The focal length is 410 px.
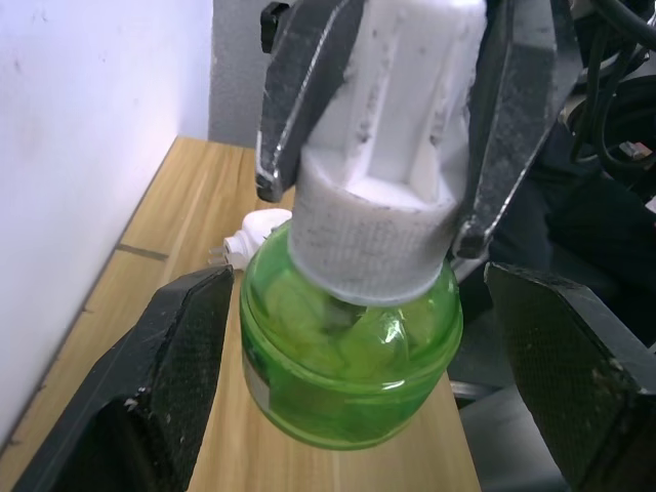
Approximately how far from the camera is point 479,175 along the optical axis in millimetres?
62

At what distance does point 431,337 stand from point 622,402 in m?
0.031

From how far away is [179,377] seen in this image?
67 mm

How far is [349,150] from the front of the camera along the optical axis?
0.202ft

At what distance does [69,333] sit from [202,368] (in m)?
0.287

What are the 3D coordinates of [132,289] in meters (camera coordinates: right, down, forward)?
(-0.160, 0.038, 0.330)

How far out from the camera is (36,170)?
25.0 centimetres

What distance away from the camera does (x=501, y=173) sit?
2.44 inches

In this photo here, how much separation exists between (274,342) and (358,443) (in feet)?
0.106

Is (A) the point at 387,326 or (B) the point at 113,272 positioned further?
(B) the point at 113,272

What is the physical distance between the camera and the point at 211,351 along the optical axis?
82mm

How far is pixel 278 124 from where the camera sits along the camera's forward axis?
61mm

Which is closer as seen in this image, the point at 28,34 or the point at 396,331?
the point at 396,331

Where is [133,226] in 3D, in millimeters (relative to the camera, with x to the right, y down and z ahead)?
(-188, -17, 389)

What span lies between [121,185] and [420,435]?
13.24 inches

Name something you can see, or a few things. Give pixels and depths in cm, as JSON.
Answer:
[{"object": "bottle", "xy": [354, 343], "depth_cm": 7.5}]

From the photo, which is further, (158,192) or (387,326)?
(158,192)

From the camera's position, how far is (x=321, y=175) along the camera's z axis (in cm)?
6.0
